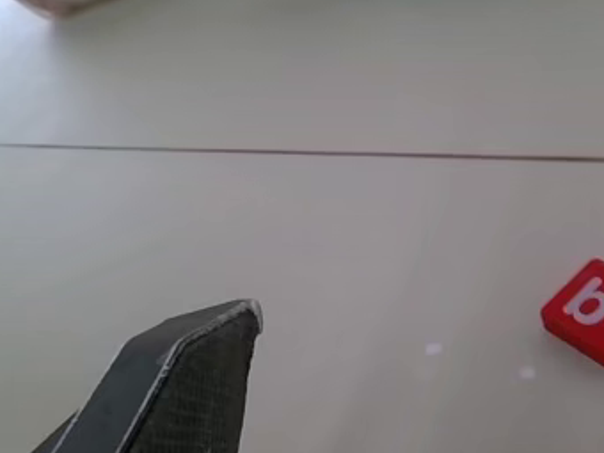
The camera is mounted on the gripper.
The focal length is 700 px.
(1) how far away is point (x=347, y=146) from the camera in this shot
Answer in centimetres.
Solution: About 32.7 cm.
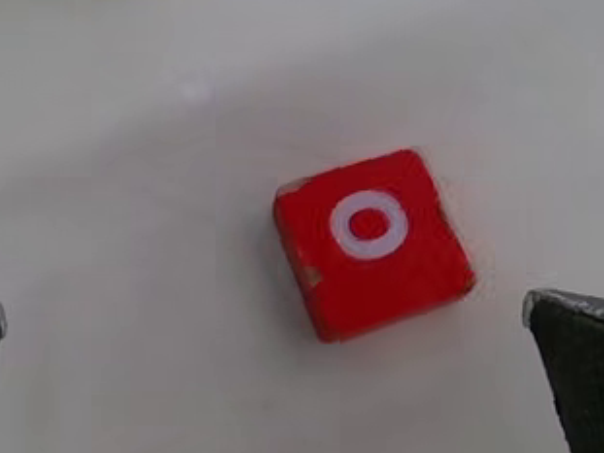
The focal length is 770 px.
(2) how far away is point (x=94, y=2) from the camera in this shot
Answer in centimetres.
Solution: About 16.6 cm.
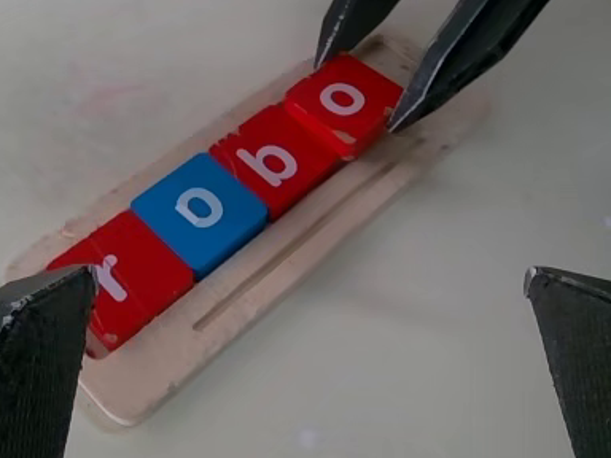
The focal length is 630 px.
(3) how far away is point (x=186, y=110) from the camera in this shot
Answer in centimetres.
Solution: About 20.4 cm.
